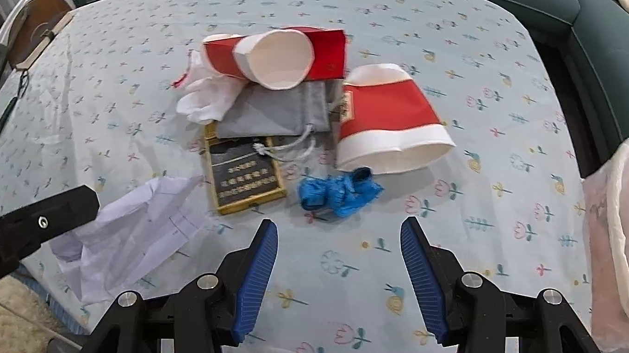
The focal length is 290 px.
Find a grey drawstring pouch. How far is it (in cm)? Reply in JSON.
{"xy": [282, 112], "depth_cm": 23.5}
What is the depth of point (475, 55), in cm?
30.8
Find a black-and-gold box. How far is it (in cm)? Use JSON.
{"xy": [244, 175], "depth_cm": 21.2}
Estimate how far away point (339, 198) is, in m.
0.194
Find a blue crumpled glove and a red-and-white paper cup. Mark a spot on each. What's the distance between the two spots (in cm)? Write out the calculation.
Blue crumpled glove: at (339, 193), depth ≈ 19.4 cm
Red-and-white paper cup: at (388, 121), depth ≈ 21.1 cm
Offset across the image ≈ 6.2 cm
Depth offset = 21.1 - 19.4 = 1.7 cm
Distance = sqrt(offset across the image^2 + depth offset^2) = sqrt(6.2^2 + 1.7^2) = 6.4 cm
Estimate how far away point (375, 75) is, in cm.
22.9
